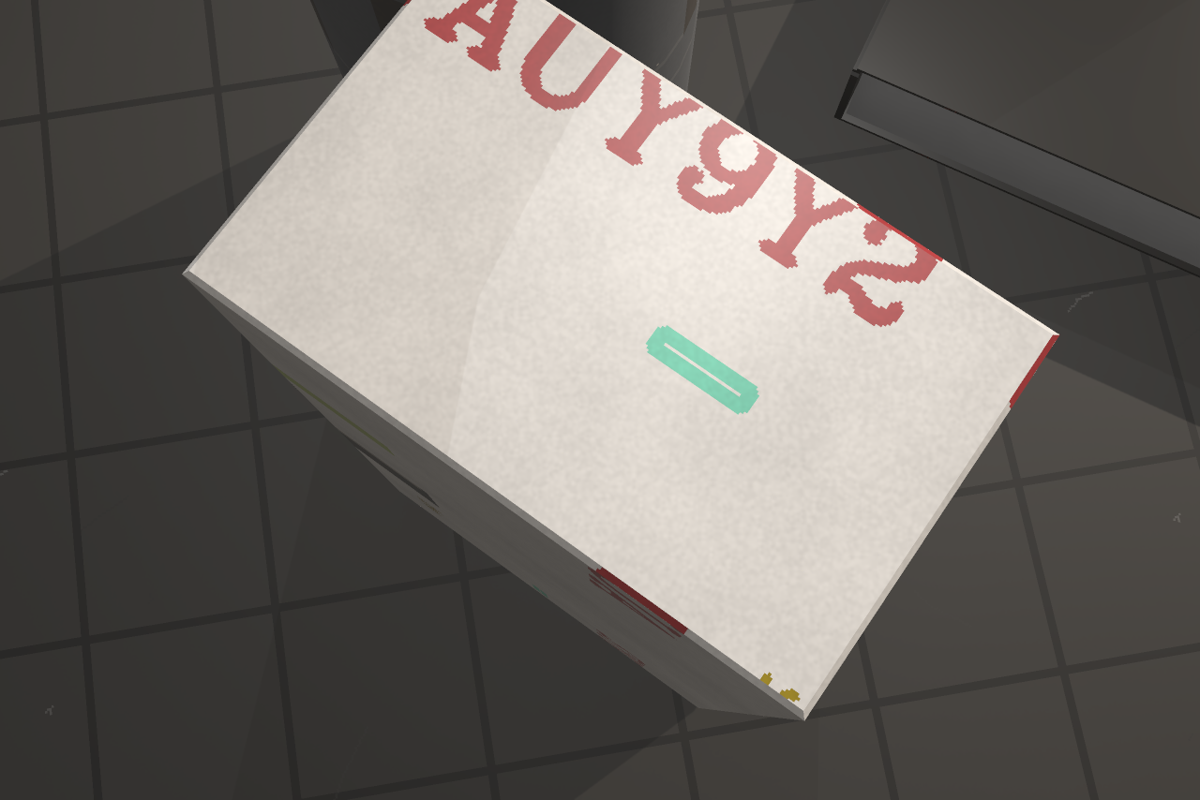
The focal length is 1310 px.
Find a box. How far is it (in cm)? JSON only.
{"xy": [621, 344], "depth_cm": 15.8}
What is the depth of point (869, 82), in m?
0.33
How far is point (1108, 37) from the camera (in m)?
0.33
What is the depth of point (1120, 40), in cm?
32.6
